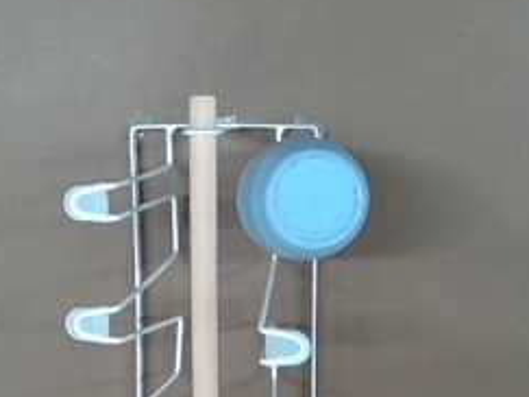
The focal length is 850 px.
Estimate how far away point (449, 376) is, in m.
0.62
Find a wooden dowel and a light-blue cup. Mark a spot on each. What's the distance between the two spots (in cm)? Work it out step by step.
Wooden dowel: at (203, 105), depth: about 41.9 cm
Light-blue cup: at (301, 195), depth: about 43.8 cm
Offset in the image plane: about 6.5 cm
Depth offset = 43.8 - 41.9 = 1.9 cm
Total distance = sqrt(offset in the image plane^2 + depth offset^2) = sqrt(6.5^2 + 1.9^2) = 6.8 cm
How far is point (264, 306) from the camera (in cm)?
61.9
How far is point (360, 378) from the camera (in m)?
0.62
